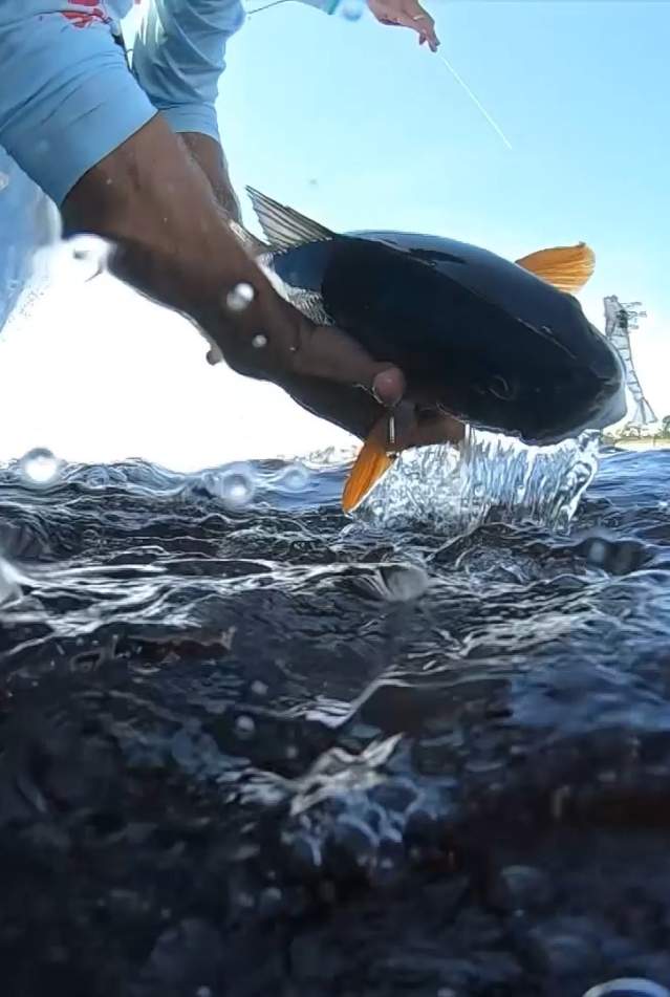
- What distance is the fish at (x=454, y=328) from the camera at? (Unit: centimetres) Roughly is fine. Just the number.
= 165
